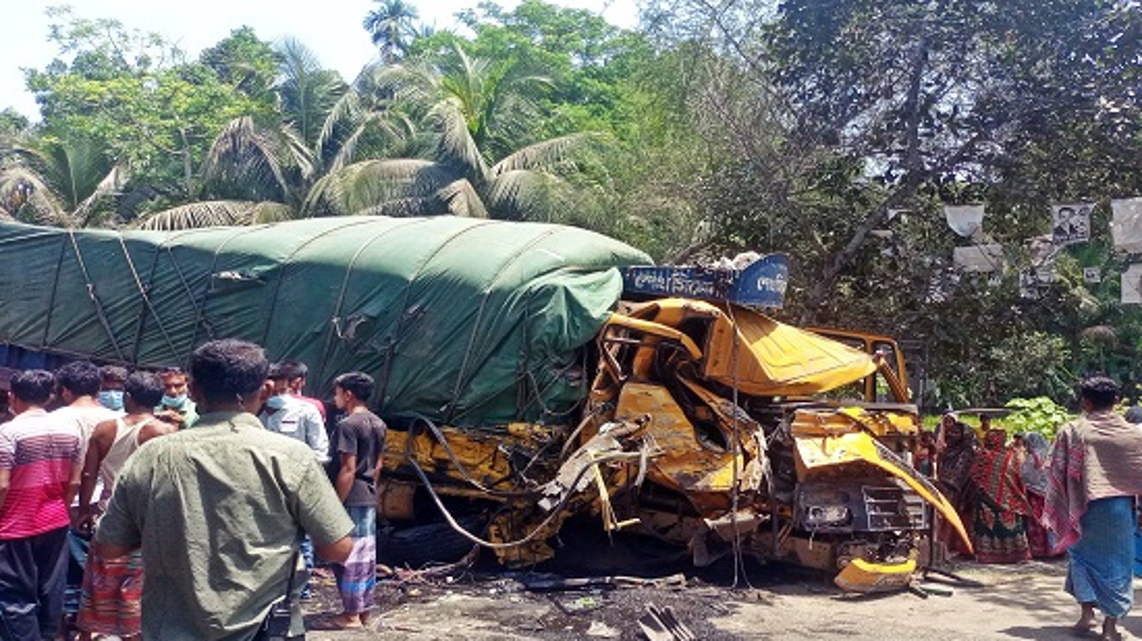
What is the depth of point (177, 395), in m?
6.72
